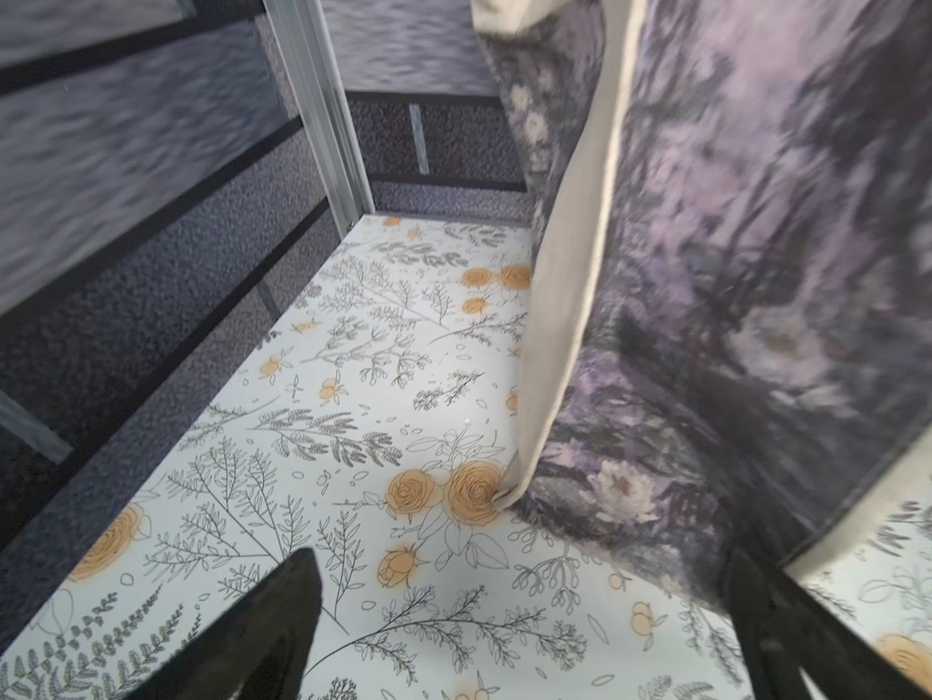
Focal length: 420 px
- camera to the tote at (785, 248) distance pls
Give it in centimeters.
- 13.8 cm
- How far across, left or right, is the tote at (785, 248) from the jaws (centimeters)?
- 8.8 cm to the right
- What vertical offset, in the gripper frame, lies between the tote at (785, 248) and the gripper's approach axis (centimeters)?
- 4.8 cm up
